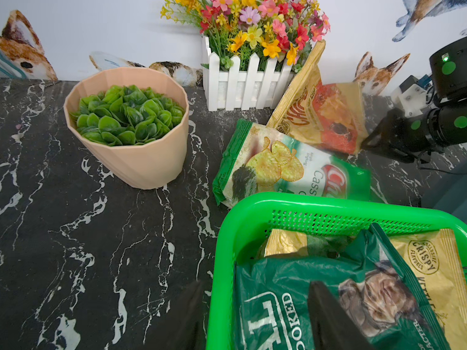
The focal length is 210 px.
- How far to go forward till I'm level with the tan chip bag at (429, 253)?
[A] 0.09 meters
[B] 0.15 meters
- B
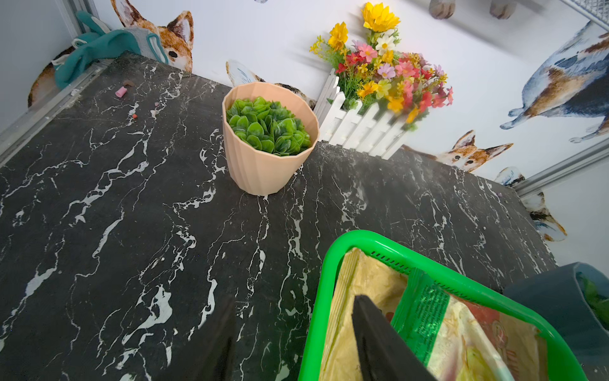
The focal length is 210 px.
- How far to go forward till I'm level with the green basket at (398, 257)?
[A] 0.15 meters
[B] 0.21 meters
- A
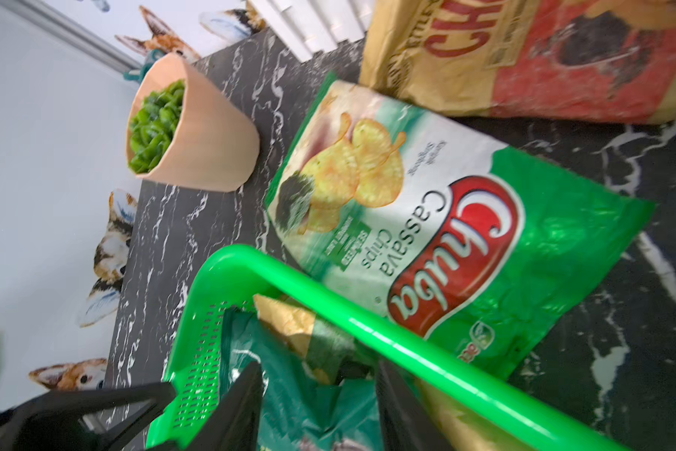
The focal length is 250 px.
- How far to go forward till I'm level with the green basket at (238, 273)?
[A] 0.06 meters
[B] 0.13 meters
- B
